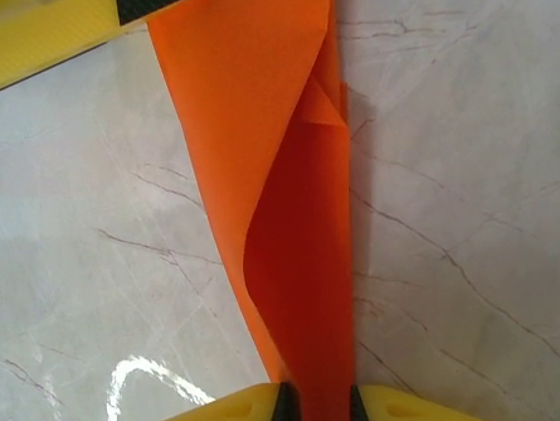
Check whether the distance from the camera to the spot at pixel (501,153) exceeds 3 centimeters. Yes
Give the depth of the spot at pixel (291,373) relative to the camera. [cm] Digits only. 9
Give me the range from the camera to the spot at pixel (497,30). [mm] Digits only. 69
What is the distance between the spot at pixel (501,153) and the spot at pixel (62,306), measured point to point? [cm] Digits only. 13
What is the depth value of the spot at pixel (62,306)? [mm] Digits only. 147
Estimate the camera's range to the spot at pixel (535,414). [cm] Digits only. 7
